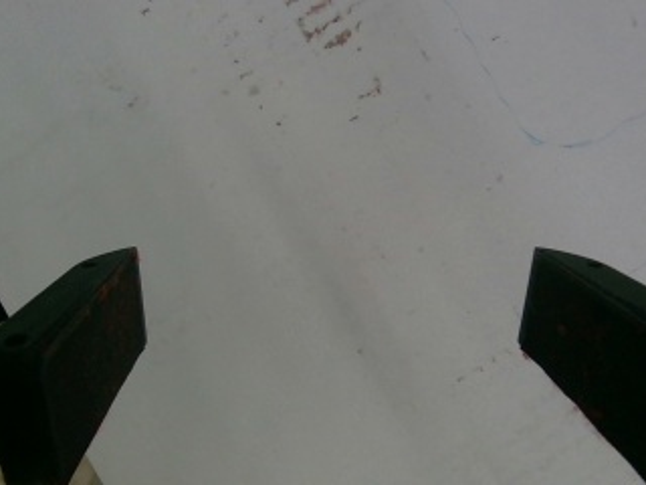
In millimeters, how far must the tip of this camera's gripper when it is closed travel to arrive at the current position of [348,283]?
130

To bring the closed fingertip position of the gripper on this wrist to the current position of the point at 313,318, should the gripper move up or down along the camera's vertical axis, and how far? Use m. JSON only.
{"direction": "down", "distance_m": 0.035}

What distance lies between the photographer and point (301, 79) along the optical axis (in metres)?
0.240

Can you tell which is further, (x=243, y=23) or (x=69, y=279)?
(x=243, y=23)

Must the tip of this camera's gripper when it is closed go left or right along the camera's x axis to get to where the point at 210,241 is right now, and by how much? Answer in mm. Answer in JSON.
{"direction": "left", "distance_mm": 63}

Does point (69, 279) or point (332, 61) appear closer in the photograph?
point (69, 279)

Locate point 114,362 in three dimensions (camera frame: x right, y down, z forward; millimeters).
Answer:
(-40, 23, 80)

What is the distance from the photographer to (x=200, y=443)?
0.241m

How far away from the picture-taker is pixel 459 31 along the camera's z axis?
9.48 inches

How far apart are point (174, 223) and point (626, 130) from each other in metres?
0.248

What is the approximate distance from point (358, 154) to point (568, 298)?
16.7cm

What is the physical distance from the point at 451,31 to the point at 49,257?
25.6 centimetres

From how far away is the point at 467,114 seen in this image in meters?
0.241

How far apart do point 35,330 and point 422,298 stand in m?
0.205

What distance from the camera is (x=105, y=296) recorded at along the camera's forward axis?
76 mm

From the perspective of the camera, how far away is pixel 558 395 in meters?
0.244

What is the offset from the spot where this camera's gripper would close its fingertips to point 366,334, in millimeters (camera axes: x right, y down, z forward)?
(23, 43, 129)

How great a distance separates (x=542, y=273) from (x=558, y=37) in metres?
0.205

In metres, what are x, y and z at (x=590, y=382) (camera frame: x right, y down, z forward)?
(0.048, 0.025, 0.082)

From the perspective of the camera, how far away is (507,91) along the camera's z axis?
0.793 ft

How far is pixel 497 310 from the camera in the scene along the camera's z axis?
24.3cm

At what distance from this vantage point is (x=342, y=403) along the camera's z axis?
24.2cm

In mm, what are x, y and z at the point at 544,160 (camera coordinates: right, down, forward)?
(117, -44, 242)

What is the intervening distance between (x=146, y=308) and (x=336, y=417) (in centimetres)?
12.1
